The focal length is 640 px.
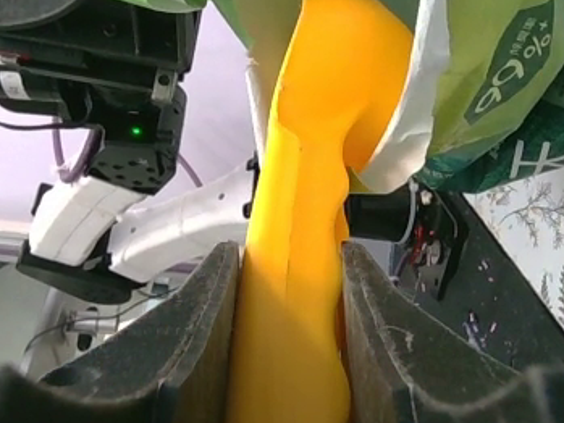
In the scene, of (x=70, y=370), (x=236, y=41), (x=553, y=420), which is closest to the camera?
(x=553, y=420)

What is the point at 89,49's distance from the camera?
30.8 cm

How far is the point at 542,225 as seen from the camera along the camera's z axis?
36.1cm

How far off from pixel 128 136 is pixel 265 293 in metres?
0.334

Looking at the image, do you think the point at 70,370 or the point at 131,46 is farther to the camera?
the point at 131,46

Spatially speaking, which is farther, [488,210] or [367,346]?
[488,210]

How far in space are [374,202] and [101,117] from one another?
23.9 centimetres

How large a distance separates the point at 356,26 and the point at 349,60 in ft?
0.044

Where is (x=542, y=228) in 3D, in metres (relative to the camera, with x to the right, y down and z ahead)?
(0.149, 0.010, 0.360)

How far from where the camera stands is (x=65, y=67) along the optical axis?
0.324m

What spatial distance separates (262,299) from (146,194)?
1.319ft

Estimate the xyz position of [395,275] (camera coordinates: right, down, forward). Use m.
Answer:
(0.110, 0.062, 0.620)

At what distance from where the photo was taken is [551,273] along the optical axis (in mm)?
346

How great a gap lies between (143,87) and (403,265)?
340 millimetres

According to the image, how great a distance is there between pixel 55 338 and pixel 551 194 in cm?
78.6

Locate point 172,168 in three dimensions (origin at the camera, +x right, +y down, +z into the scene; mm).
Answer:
(-82, -32, 475)

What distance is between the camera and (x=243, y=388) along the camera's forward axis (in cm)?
11.2

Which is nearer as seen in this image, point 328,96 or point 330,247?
point 330,247

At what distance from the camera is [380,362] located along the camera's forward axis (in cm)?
8.0

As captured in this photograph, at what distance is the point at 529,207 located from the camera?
379 millimetres

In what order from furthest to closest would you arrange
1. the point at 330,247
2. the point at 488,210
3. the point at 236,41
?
the point at 236,41, the point at 488,210, the point at 330,247

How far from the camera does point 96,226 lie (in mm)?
580

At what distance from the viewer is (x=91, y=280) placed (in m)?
0.642
